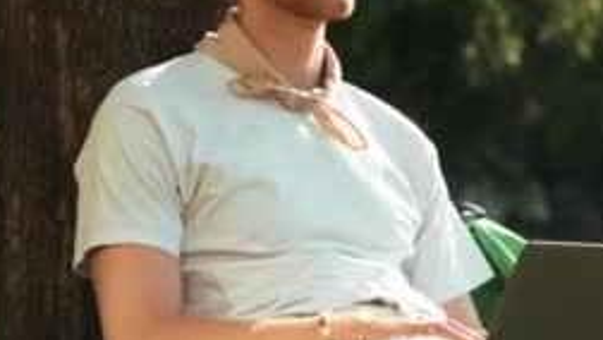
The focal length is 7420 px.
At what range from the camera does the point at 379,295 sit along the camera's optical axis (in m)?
15.0

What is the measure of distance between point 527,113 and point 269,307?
24.3m

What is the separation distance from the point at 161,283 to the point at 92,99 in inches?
71.6

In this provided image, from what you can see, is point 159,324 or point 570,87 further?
point 570,87

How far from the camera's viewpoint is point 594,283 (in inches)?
577

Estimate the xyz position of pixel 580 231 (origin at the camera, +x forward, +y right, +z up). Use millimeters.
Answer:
(44479, 1672, -366)

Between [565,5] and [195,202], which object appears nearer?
[195,202]

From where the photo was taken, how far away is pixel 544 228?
145 ft

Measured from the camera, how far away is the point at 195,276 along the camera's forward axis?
1505 cm

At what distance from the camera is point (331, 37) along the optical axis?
35220mm

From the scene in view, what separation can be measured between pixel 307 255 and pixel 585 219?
29.6 meters

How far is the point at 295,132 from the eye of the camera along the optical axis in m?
15.2

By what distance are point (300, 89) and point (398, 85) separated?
21.8 meters

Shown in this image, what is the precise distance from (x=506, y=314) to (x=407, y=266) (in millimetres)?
1137

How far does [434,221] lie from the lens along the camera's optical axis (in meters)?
15.7

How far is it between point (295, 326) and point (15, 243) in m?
1.95

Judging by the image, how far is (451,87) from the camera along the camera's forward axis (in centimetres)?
3784

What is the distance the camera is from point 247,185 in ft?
49.3

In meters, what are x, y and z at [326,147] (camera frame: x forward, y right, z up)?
(15.31, 0.05, 0.05)

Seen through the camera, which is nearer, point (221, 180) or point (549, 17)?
point (221, 180)

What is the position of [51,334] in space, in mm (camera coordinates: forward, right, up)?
(16450, -554, -363)
